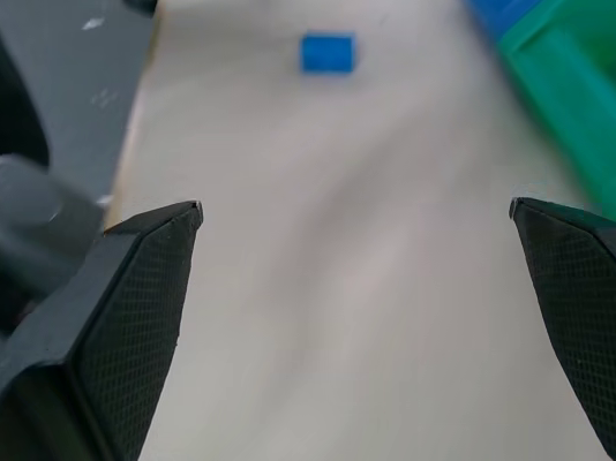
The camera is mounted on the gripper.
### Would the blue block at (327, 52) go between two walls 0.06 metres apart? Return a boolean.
True

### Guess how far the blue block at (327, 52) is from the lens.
25.8 centimetres.

